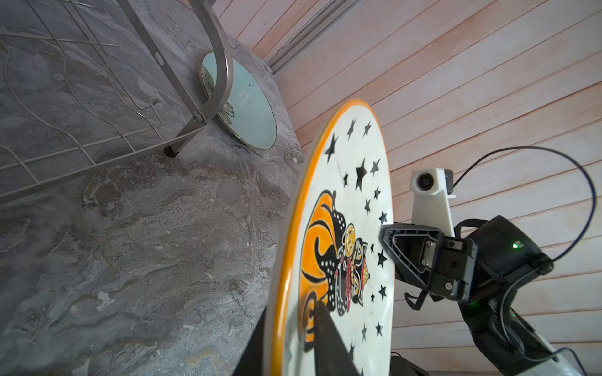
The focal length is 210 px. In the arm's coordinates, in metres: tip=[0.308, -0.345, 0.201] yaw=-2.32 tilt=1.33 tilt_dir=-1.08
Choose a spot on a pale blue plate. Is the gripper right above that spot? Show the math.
Pale blue plate: at (245, 115)
Where the gripper would land: (126, 344)
Error right in the picture: about 0.044 m
Error up in the picture: about 0.376 m
Picture right, in the arm's axes = (cos(yaw), sin(yaw)) = (cos(-2.32), sin(-2.32)) = (-0.681, -0.732)
Picture up, in the arm's axes = (-sin(yaw), cos(yaw)) = (0.732, -0.681)
Move = error right * picture right + error up * picture up = 0.044 * (-0.681, -0.732) + 0.376 * (0.732, -0.681) = (0.245, -0.288) m
Goal = tip + move = (0.308, -0.345) + (0.245, -0.288) = (0.553, -0.633) m
Distance to move = sqrt(0.245^2 + (-0.288)^2) = 0.378 m
Lined up (within 0.02 m)? 0.378 >= 0.02, so no
